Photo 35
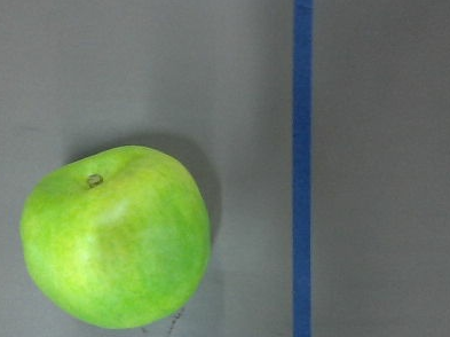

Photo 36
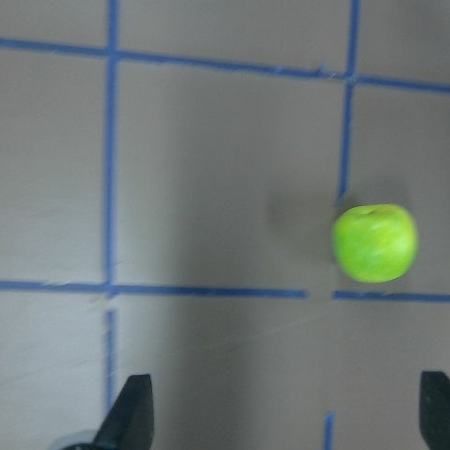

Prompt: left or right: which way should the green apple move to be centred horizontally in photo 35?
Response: right

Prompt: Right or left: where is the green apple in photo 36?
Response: right

